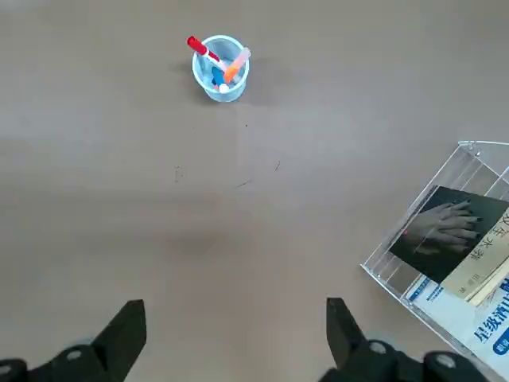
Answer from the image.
1. Could you tell me the side and height adjustment to line the gripper up with the pen cup seen at (219,66)? Measure in mm.
52 to the left, 220 up
2. tcp to the pen cup seen at (219,66) along the approach axis, how far
Measure in mm. Leave out the unit.
380
